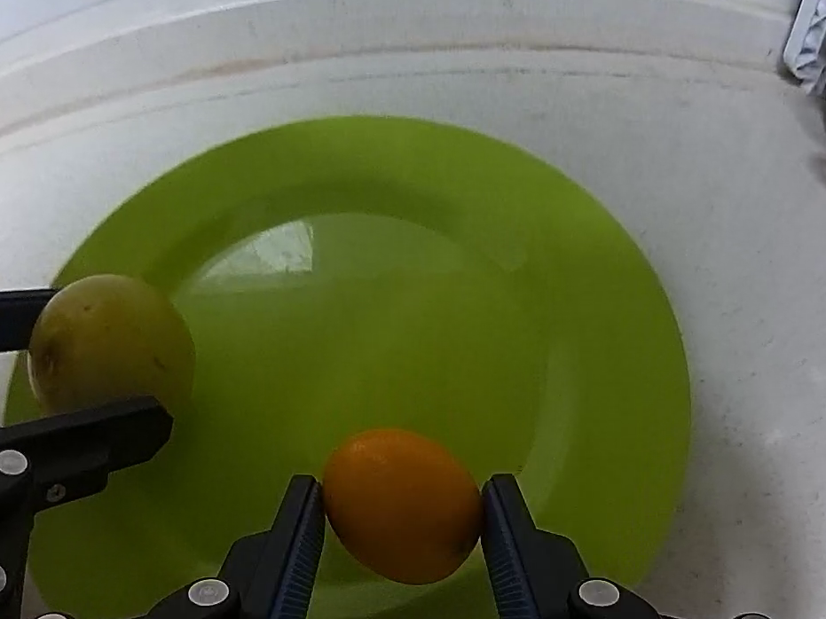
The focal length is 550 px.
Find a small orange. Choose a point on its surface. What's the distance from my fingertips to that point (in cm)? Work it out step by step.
Where the fingertips would meet: pixel (406, 492), depth: about 12.9 cm
Small orange: pixel (401, 505), depth: about 10.8 cm
Ahead = object depth - fingertip depth = 10.8 - 12.9 = -2.1 cm
Right of the fingertips: about -0.1 cm
Down from the fingertips: about -0.3 cm
Straight-line distance = sqrt(ahead^2 + right^2 + down^2) = sqrt((-2.1)^2 + (-0.1)^2 + (-0.3)^2) = 2.1 cm
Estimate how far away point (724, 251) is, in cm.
19.7
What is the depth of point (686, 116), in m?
0.248
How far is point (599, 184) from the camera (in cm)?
21.9
